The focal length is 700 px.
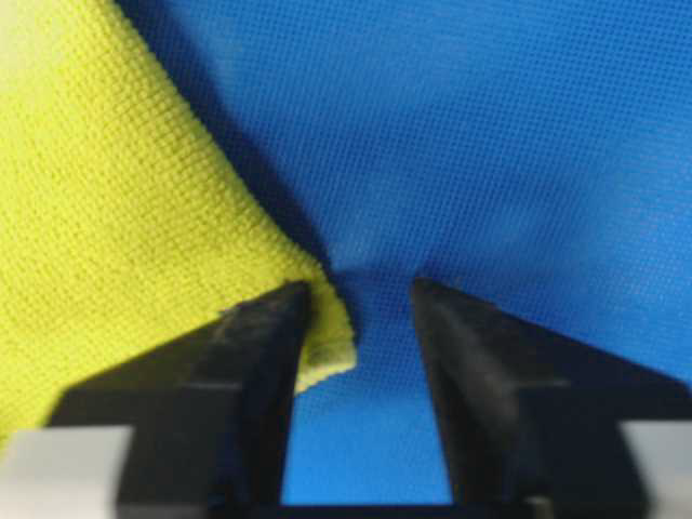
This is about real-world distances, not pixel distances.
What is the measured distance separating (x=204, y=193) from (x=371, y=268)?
0.043 m

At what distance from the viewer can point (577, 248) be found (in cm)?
16.2

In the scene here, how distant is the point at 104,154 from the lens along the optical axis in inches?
5.80

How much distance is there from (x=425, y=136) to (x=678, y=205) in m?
0.059

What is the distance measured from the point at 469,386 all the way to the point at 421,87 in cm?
7.5

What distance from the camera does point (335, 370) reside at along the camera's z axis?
0.535 feet

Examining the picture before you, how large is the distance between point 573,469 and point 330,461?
108 mm

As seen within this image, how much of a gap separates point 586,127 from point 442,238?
0.040 metres

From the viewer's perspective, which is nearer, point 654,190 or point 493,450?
point 493,450

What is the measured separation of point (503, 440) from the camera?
9.2 cm

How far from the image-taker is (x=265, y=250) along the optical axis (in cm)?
15.5

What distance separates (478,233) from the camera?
0.163 m

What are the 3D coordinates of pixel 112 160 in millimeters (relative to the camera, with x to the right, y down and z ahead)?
(-48, -23, 148)

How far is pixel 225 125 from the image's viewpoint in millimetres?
160

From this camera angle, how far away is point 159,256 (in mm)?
152

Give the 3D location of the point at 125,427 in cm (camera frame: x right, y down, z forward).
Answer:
(-2.4, 1.8, 8.0)

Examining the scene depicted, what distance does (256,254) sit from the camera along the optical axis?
0.507ft

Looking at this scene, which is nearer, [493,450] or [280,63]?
[493,450]

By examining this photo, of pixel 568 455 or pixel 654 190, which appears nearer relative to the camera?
pixel 568 455

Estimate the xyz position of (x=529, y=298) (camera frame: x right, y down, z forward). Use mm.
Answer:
(44, 7, 166)

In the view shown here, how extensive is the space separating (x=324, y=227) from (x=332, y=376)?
37 millimetres
